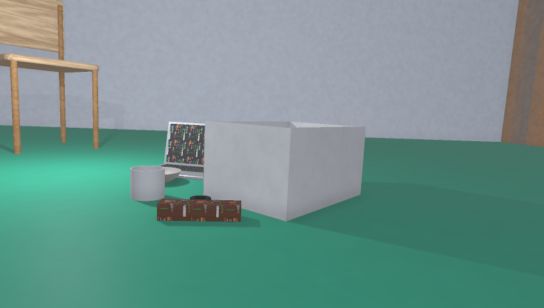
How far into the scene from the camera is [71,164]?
1427 mm

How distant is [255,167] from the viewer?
2.854 feet

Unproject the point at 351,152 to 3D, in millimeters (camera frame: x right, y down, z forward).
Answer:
(240, -5, 1045)

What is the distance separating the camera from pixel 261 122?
3.785ft

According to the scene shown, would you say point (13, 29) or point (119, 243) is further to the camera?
point (13, 29)

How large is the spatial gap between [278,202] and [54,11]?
2029mm

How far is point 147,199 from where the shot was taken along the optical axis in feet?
3.077

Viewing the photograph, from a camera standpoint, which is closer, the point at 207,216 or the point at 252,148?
the point at 207,216

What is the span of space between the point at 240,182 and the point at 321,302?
0.475 meters

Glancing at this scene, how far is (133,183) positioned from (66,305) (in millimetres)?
520

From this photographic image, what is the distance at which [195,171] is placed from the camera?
4.354 ft

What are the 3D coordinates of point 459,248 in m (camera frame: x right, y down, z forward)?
(0.375, 0.190, 0.698)

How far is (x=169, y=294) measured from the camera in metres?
0.478

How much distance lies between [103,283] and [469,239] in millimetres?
716

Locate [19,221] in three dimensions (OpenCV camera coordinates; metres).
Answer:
(-0.537, 0.142, 0.740)

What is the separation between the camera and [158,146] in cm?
218.5

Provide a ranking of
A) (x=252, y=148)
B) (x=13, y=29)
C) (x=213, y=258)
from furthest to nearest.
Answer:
(x=13, y=29) > (x=252, y=148) > (x=213, y=258)

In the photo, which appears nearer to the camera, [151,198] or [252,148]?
[252,148]

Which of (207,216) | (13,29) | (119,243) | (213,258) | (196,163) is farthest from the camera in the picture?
(13,29)

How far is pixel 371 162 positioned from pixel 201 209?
1319 millimetres

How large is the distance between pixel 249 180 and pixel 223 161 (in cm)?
10.6

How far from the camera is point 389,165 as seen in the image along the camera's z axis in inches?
71.23

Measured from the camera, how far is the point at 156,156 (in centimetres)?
177.1
